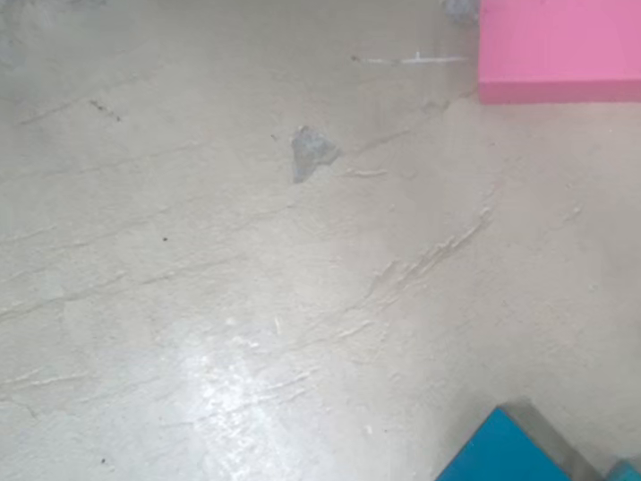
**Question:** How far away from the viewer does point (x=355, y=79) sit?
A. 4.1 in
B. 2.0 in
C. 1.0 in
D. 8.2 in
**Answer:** D

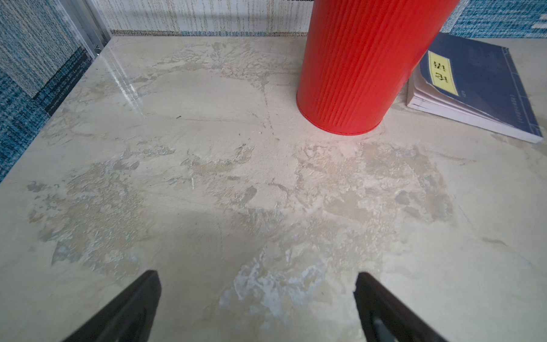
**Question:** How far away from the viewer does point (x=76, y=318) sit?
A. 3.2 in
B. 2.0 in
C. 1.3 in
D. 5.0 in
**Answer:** D

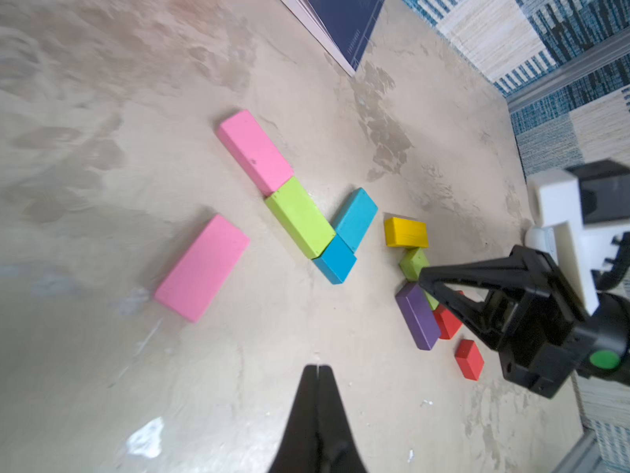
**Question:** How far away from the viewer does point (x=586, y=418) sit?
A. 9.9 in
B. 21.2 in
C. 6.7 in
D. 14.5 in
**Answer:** B

